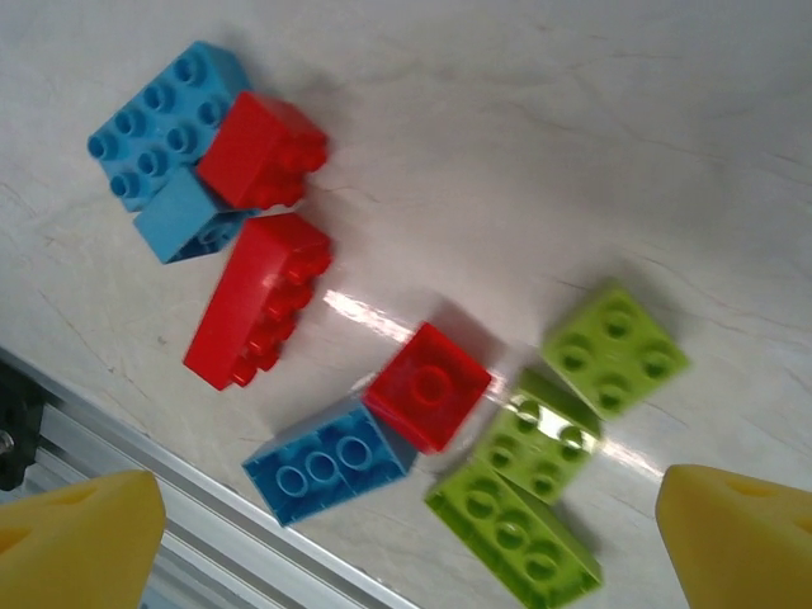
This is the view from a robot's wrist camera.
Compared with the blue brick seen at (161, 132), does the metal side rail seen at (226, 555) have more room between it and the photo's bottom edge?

No

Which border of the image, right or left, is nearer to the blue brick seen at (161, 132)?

Left

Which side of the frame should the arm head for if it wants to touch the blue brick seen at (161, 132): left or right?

Left

